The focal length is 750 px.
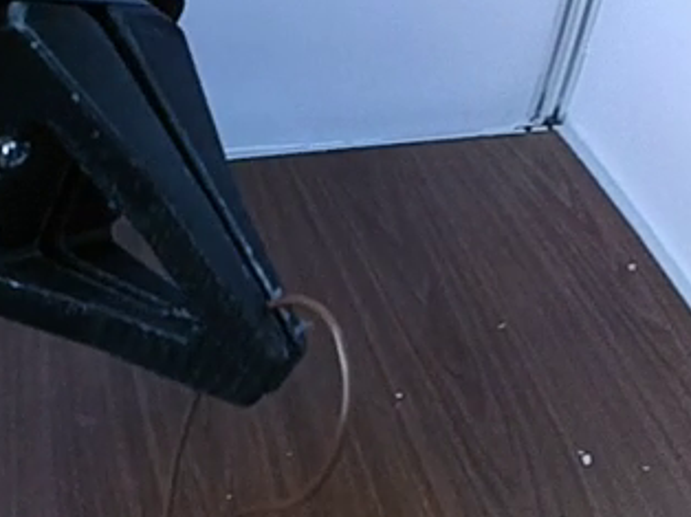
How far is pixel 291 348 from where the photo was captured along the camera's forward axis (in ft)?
0.425

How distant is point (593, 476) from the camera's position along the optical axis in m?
0.488

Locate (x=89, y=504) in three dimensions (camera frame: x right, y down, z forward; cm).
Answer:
(-15.3, 15.4, 42.4)

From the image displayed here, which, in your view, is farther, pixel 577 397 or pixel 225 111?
pixel 225 111

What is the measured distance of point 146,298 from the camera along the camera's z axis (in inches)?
5.26

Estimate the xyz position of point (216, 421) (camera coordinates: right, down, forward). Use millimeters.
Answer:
(-83, 108, 482)

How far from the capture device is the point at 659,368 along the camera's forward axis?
0.561m

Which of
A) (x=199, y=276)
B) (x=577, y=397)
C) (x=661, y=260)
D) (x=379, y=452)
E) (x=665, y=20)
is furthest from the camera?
(x=661, y=260)

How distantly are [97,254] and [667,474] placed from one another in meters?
0.477

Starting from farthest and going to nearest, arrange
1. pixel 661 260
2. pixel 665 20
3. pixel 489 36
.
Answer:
pixel 489 36, pixel 661 260, pixel 665 20

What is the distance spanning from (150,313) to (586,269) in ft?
1.820

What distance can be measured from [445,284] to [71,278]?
0.480 metres

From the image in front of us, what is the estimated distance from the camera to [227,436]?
1.554 feet

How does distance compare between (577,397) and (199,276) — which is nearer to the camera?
(199,276)

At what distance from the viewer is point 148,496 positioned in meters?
0.436

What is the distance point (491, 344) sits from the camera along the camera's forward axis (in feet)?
1.835

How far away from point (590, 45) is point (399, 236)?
1.062 ft

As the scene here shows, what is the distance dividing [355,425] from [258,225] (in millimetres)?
202

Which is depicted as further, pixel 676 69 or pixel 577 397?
pixel 676 69

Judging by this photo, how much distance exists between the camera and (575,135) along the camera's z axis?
785 millimetres

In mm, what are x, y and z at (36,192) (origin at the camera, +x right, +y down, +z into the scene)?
(-57, -12, 130)

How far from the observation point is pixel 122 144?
0.119 metres

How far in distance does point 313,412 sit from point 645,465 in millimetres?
242
